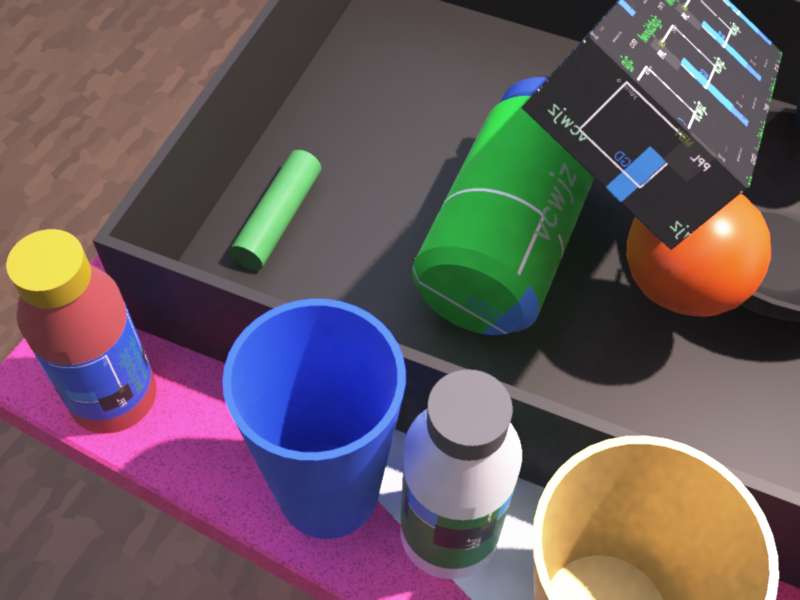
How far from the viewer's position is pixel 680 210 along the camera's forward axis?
37.6 cm

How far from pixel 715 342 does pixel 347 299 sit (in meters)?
0.193

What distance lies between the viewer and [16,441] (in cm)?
114.5

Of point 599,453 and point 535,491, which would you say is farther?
point 535,491

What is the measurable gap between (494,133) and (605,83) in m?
0.146

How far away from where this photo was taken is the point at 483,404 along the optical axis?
0.350 m

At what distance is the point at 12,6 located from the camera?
60.65 inches

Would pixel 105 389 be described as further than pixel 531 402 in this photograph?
Yes

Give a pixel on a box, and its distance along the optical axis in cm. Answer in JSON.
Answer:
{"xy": [664, 108], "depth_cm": 36.0}

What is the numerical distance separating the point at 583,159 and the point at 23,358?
11.88 inches

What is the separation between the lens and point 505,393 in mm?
353

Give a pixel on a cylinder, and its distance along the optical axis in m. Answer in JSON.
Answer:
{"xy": [275, 210], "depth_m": 0.529}

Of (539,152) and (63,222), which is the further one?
(63,222)

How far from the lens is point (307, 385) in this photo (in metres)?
0.431

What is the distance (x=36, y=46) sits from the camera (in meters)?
1.494

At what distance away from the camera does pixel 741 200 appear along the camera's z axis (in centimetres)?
43.5

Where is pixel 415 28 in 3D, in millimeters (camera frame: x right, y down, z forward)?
(10, -174, 634)

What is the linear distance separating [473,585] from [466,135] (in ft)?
0.875

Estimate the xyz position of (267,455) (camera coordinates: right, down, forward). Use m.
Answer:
(-0.048, 0.057, 0.361)
